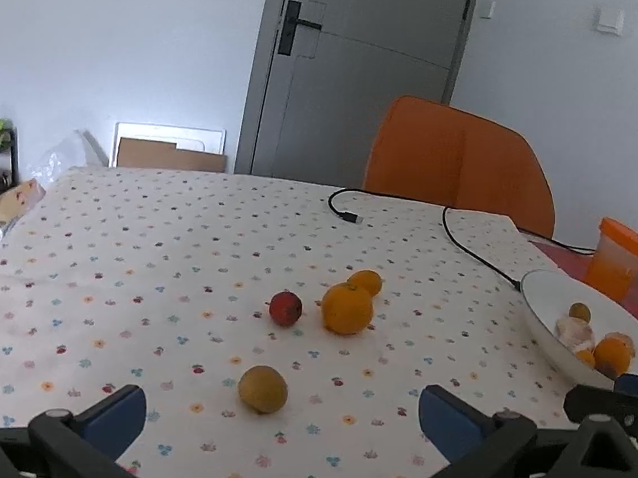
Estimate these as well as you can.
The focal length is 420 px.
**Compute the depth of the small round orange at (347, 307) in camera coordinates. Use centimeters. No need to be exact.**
30

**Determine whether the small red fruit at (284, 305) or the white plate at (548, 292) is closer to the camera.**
small red fruit

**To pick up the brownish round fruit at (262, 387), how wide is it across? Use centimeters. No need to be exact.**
3

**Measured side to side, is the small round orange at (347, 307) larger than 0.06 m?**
no

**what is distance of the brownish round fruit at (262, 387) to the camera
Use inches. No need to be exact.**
9

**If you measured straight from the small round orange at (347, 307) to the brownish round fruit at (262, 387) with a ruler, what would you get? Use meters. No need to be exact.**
0.10

